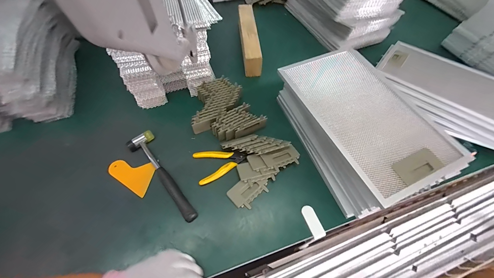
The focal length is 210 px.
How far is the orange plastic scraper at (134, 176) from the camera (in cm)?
46.3
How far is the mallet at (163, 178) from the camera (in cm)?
45.9
